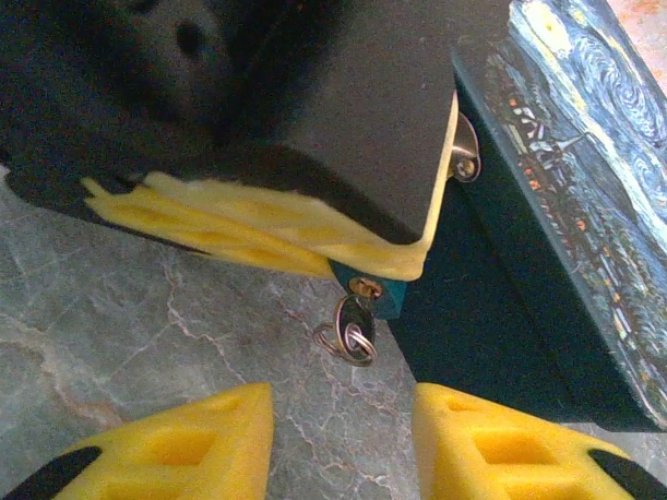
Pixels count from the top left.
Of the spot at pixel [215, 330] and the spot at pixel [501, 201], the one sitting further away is the spot at pixel [215, 330].
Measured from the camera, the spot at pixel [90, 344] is 11.1 centimetres away.
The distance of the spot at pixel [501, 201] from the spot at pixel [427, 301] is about 4.5 centimetres.
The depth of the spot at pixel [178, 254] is 13.0 centimetres.
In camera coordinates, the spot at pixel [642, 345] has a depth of 10.0 centimetres.
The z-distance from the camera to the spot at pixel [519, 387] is 11.8 centimetres.
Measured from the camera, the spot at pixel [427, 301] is 13.6 centimetres away.
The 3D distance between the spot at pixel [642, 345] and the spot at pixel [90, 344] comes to 13.8 centimetres.
